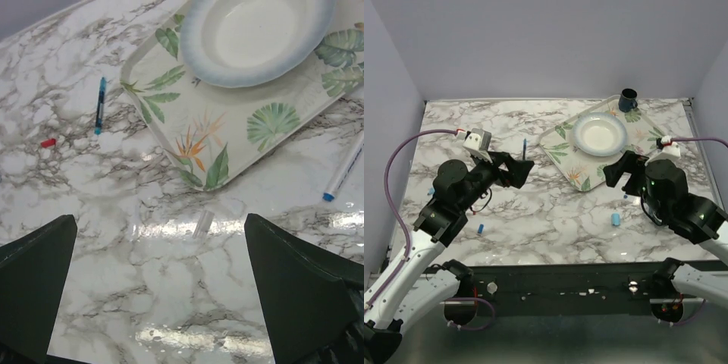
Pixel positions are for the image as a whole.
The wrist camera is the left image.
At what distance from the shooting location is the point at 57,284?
12.4cm

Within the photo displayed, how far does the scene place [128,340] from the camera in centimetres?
42.4

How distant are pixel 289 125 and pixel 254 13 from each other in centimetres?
18.3

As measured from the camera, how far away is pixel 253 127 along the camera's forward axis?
417 mm

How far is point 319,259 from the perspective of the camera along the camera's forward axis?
3.49 inches

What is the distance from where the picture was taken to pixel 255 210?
39.5cm

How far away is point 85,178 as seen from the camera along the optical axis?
531 millimetres

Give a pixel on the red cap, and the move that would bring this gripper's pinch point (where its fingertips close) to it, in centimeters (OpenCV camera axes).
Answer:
(48,143), offset (-25.8, -9.9, 44.0)

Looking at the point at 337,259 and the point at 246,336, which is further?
the point at 246,336

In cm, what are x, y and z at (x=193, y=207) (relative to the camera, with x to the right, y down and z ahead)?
(1.7, 3.7, 43.2)

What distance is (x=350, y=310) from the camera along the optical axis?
0.209 feet

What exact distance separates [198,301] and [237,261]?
7.6 cm

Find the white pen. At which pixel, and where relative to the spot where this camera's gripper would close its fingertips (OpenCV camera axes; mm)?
(350, 159), offset (214, -47, 215)

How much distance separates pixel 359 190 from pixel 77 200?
1.410 feet

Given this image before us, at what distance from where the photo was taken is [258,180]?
40.2 cm

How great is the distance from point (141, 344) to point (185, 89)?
0.388m

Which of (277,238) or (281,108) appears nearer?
(277,238)

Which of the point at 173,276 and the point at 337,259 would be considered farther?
the point at 173,276

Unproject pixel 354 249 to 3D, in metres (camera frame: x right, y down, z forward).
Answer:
(0.195, 0.076, 0.340)
